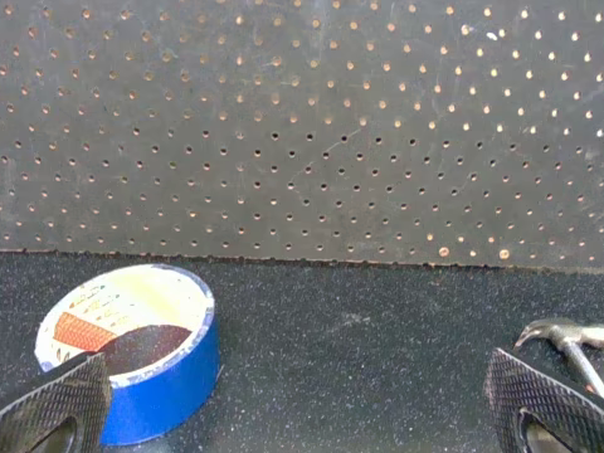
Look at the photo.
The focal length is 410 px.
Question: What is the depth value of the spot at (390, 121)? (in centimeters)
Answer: 30.1

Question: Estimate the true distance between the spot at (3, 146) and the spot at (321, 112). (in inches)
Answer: 9.5

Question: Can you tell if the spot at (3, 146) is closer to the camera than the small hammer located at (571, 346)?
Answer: No.

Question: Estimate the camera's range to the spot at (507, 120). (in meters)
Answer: 0.302

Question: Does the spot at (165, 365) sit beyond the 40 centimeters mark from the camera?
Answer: No.

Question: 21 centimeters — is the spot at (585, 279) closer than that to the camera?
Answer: No.

